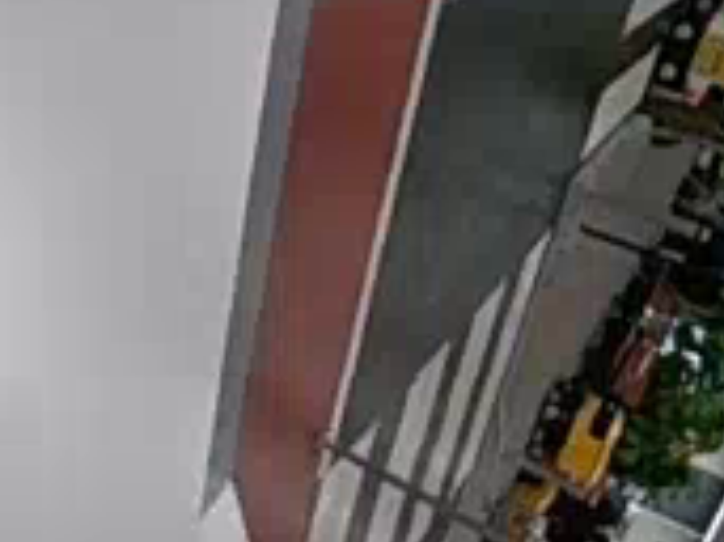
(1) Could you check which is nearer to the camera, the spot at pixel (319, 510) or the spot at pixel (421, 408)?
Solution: The spot at pixel (319, 510)
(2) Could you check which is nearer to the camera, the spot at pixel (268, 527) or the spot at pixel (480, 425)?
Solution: The spot at pixel (268, 527)
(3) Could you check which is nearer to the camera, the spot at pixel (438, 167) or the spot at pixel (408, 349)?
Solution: The spot at pixel (438, 167)
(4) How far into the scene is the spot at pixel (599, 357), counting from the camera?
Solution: Approximately 10.49 m
